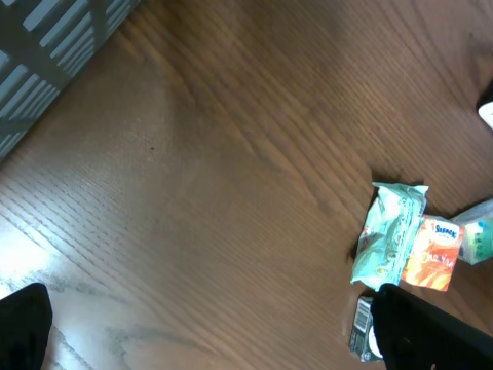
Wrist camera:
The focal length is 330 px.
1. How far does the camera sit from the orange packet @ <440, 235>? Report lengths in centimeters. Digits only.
34.8
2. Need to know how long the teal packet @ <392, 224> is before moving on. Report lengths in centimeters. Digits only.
10.9
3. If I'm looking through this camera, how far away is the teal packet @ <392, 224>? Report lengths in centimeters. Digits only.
33.1
